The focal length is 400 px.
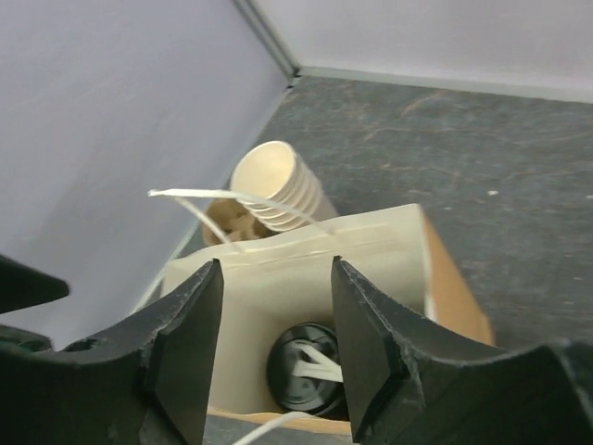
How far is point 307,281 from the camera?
1.130 feet

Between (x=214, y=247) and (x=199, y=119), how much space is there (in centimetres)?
54.6

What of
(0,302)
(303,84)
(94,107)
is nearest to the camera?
(0,302)

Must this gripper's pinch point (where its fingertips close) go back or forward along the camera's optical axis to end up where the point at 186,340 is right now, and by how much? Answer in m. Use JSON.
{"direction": "back", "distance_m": 0.057}

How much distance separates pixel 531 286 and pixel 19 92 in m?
0.73

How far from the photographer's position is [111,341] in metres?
0.07

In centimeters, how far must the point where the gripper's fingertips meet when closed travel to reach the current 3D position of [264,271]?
18.8

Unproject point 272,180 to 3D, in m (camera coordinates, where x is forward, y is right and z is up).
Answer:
(0.476, -0.028, 0.050)

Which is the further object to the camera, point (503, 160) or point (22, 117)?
point (22, 117)

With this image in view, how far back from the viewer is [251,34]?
0.81 m

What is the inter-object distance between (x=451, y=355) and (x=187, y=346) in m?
0.06

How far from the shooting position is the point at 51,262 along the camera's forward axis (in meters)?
0.69

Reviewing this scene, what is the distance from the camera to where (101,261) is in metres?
0.75

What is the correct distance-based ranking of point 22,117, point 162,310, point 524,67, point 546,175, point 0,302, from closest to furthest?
1. point 162,310
2. point 0,302
3. point 546,175
4. point 524,67
5. point 22,117

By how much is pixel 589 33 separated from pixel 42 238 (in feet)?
2.71

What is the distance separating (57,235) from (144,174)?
18.4cm

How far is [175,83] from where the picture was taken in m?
0.74

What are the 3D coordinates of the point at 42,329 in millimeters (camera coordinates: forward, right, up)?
(718, -472, -199)

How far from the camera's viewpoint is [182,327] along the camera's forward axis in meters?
0.09

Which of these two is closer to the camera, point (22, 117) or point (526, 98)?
point (526, 98)

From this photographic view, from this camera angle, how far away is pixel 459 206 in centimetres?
52.1

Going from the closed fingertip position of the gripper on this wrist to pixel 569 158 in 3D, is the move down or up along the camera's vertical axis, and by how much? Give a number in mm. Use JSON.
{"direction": "up", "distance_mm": 92}

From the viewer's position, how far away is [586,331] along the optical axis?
1.287 feet

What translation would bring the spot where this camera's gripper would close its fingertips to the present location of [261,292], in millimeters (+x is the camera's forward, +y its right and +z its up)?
(221, -25, -48)

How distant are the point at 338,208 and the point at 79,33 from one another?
485 millimetres

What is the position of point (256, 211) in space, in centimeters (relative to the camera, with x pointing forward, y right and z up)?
(47.5, -4.8, 1.3)

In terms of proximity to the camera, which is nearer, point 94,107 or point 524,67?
point 524,67
